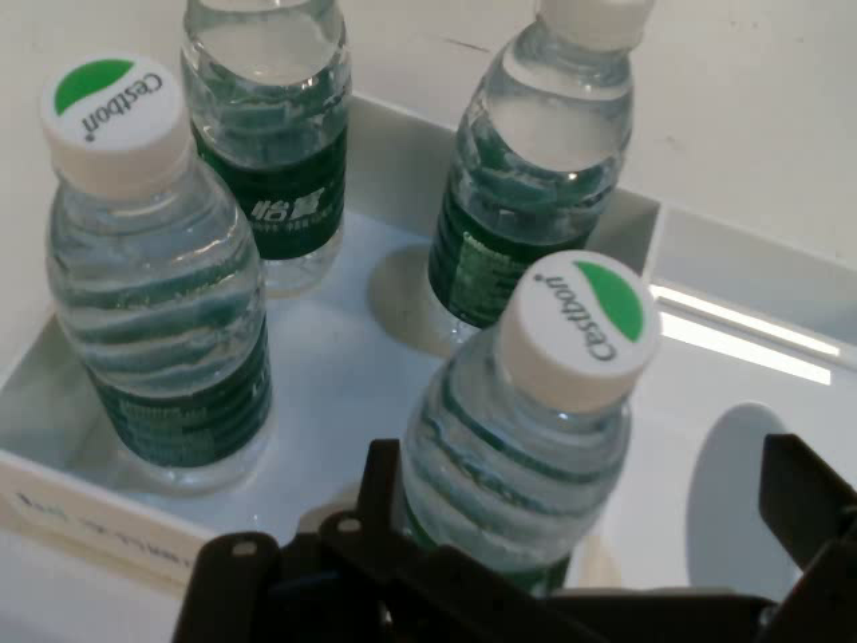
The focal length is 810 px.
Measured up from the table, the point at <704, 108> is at 0.000 metres.
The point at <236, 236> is 0.143 metres above the table.
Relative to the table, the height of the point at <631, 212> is 0.069 metres.
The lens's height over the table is 0.327 metres.
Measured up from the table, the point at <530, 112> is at 0.145 metres.
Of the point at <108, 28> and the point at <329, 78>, the point at <329, 78> is higher.
